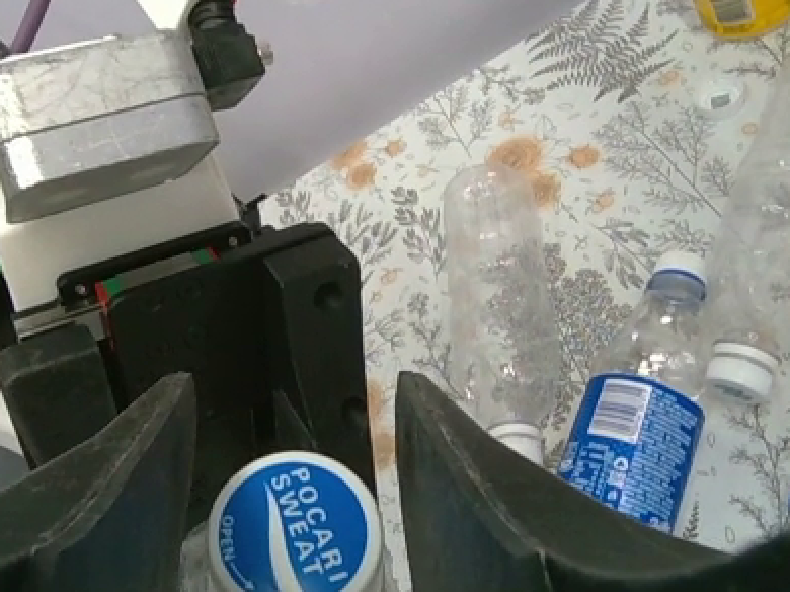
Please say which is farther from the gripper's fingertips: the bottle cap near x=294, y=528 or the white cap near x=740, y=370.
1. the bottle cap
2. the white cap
2.
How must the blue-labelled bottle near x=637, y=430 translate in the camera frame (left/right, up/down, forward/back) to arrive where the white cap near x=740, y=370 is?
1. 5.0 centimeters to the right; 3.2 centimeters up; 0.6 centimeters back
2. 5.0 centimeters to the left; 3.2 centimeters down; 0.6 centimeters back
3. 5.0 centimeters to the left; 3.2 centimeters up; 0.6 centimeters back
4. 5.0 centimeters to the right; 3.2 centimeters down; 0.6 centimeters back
1.
